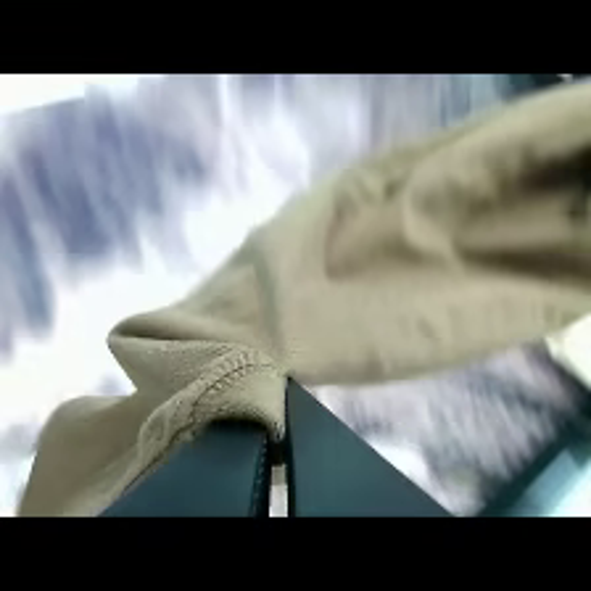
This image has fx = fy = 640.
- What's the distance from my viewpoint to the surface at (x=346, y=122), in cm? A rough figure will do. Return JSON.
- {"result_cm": 95}
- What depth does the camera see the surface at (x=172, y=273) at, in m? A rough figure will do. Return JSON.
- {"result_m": 0.74}
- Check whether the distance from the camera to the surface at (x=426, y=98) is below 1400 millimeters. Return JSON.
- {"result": true}
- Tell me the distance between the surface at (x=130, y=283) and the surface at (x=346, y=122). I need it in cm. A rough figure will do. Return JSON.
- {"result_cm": 44}
